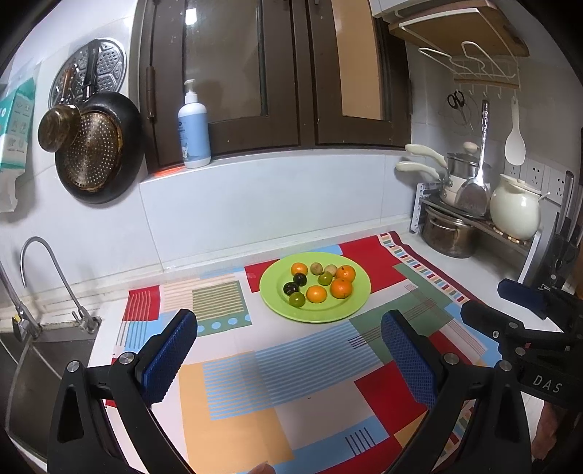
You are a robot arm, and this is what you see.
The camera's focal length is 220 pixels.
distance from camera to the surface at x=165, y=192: 389 millimetres
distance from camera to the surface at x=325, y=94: 460 millimetres
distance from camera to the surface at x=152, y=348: 72 millimetres
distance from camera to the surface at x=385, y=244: 576 millimetres
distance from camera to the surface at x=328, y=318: 349 millimetres
